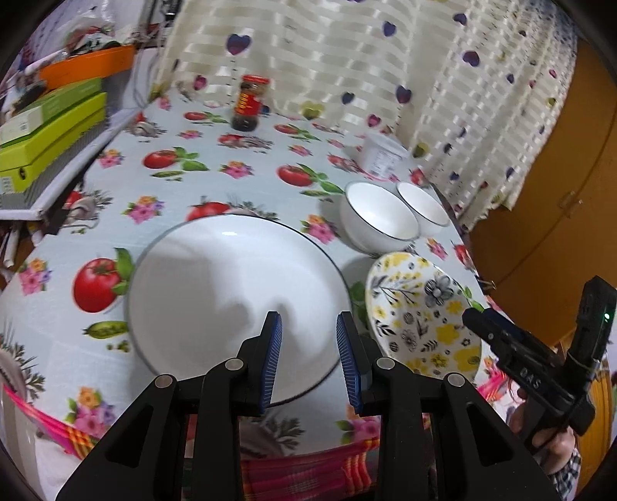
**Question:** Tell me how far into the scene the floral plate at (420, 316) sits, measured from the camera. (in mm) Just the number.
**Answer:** 273

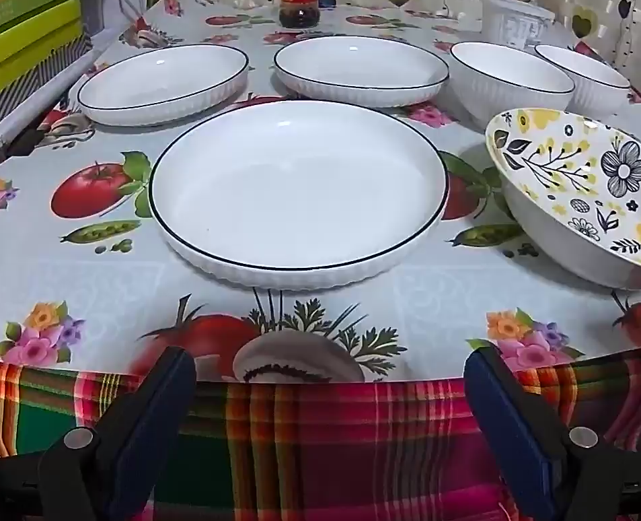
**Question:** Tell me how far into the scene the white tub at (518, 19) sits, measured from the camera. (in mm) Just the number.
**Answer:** 451

